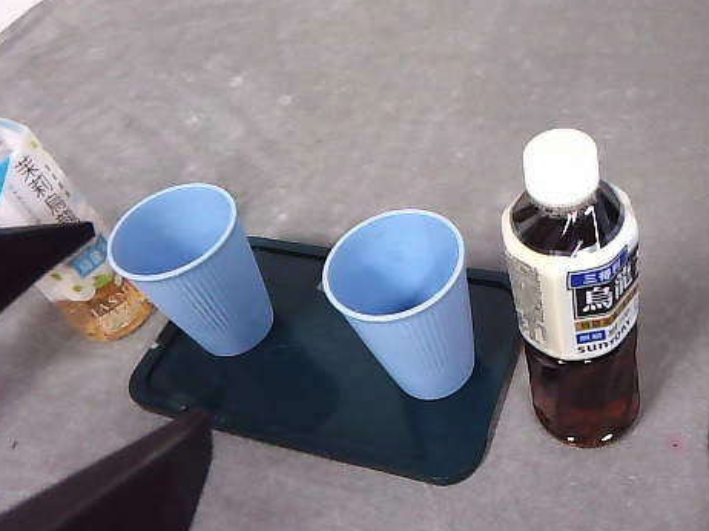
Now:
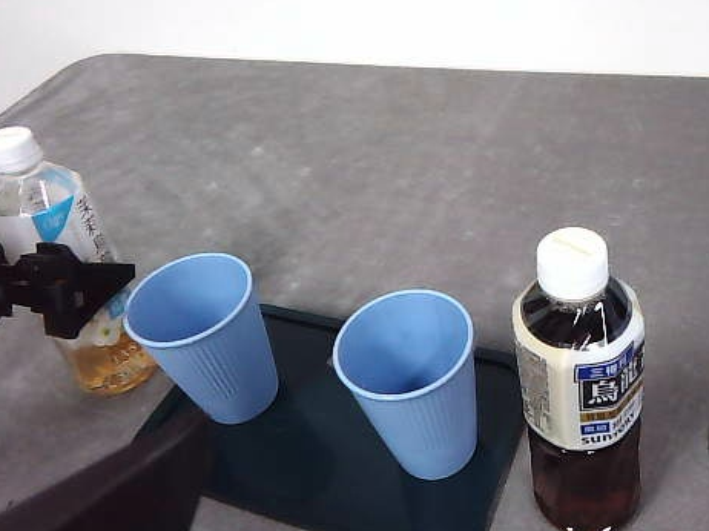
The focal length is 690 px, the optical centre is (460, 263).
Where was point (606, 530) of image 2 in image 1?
[607, 438]
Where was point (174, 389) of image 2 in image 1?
[167, 325]
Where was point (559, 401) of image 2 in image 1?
[553, 310]
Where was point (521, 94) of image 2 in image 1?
[507, 7]
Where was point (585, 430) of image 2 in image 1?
[580, 339]
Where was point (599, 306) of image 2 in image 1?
[590, 210]
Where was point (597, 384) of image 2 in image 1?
[591, 291]
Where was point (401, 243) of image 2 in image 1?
[390, 168]
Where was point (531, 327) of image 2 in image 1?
[521, 236]
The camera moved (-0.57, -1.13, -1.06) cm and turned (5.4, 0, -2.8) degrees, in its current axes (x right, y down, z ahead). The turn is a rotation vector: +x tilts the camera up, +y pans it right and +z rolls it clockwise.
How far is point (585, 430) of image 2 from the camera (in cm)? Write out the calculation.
In image 1: (580, 339)
Lens distortion: small
Corrected for the turn = (580, 339) rotated by (-5.4, 0, 2.8) degrees = (576, 412)
Disparity in y = 412 - 430 = -18 px
Pixels from centre = 412 - 263 = 149 px
Depth = (focal length * move down - pixels from centre * move ahead) / disparity = (690 * (-1.13) - 149 * (-1.06)) / (-18) = (-779.7 - (-157.94)) / (-18) = -621.76 / (-18) = 34.5 cm
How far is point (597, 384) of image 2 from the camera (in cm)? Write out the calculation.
In image 1: (591, 291)
Lens distortion: small
Corrected for the turn = (591, 291) rotated by (-5.4, 0, 2.8) degrees = (589, 363)
Disparity in y = 363 - 384 = -21 px
Pixels from centre = 363 - 263 = 100 px
Depth = (focal length * move down - pixels from centre * move ahead) / disparity = (690 * (-1.13) - 100 * (-1.06)) / (-21) = (-779.7 - (-106)) / (-21) = -673.7 / (-21) = 32.1 cm
